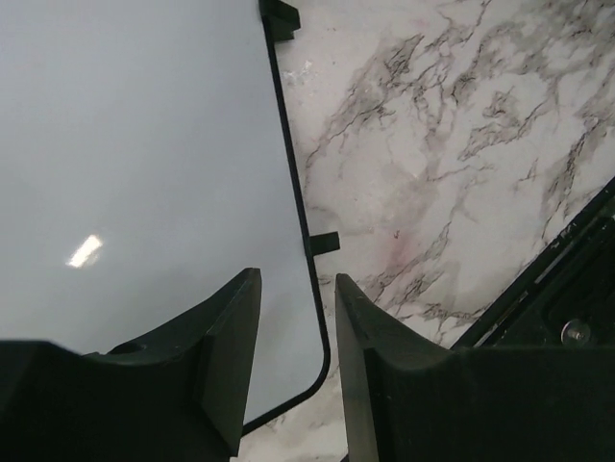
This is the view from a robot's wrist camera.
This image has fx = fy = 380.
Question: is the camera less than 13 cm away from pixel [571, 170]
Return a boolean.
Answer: False

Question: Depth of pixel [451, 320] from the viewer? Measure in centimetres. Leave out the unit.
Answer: 31.8

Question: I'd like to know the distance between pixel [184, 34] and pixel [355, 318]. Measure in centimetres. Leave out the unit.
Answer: 18.8

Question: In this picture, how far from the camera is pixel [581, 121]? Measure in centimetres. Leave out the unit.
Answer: 32.3

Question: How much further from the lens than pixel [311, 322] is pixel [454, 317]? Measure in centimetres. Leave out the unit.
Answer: 7.3

